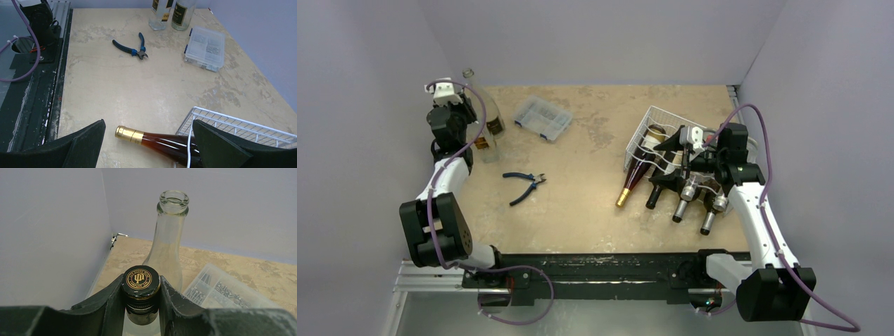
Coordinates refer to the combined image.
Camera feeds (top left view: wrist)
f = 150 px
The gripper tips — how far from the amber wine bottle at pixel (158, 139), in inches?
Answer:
7.9 inches
